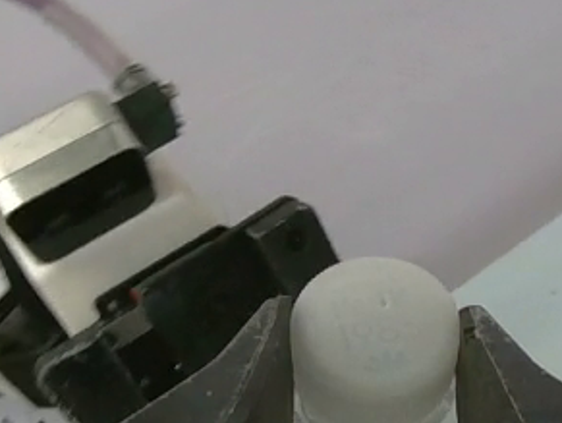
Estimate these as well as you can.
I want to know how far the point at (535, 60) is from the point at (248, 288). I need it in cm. 72.8 centimeters
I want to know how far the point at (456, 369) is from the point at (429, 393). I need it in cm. 0.8 centimeters
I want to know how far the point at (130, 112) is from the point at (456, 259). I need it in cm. 76.9 centimeters
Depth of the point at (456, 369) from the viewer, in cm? 13.9 centimeters
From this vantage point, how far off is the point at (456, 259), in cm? 95.1 centimeters
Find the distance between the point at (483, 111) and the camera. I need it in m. 0.886 meters
